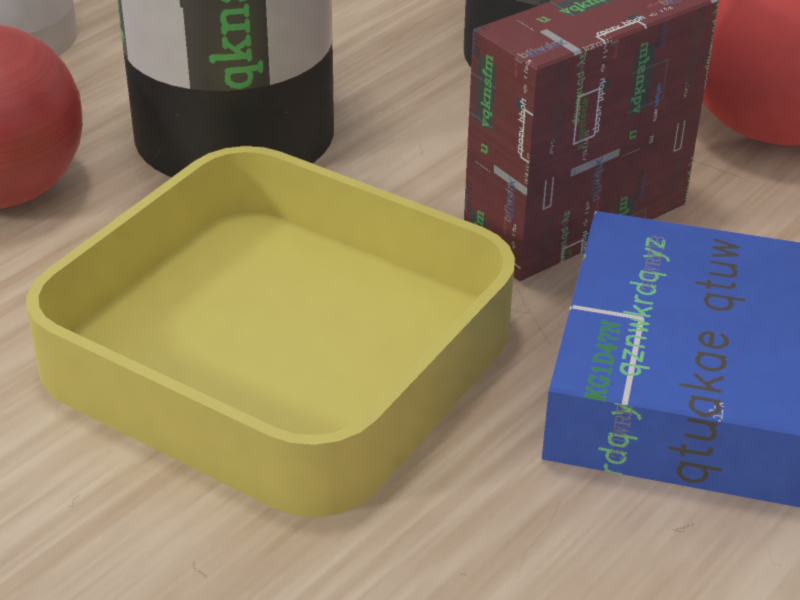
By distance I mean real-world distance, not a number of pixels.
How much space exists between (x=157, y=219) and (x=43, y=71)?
0.07 m

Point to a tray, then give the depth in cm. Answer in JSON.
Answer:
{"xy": [274, 326], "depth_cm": 46.0}

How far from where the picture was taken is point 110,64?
59.3cm

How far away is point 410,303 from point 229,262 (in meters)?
0.06

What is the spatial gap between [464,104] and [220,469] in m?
0.22

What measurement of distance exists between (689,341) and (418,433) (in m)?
0.08

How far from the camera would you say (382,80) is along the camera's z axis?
23.06 inches

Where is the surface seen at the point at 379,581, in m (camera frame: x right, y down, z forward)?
(-0.005, 0.074, 0.384)

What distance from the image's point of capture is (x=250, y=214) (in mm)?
507

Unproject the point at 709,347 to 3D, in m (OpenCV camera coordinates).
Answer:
(0.088, 0.014, 0.416)

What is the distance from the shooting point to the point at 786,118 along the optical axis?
1.699ft

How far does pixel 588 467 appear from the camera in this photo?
41.6cm

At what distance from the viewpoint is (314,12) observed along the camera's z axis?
50.3cm

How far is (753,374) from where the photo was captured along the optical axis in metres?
0.41

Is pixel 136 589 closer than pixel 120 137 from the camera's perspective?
Yes

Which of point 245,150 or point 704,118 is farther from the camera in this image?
point 704,118

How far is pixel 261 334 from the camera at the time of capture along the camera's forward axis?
45.7cm

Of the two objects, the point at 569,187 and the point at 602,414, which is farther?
the point at 569,187
